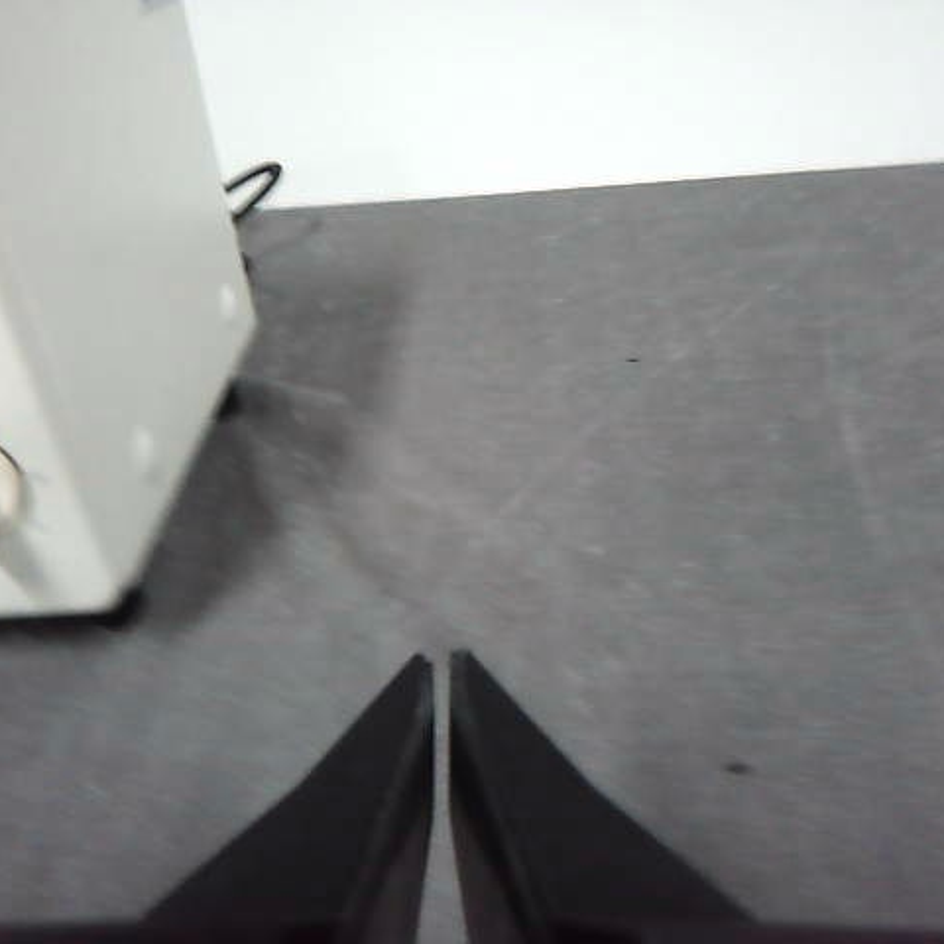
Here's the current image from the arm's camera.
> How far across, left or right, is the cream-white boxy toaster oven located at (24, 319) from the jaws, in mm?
From here, 107 mm to the left.
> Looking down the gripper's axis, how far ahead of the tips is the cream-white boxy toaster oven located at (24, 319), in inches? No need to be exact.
The cream-white boxy toaster oven located at (24, 319): 5 in.
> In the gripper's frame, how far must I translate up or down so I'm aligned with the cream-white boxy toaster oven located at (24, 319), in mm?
The TCP, moving up or down in the gripper frame to center on the cream-white boxy toaster oven located at (24, 319), needs to go 25 mm up.
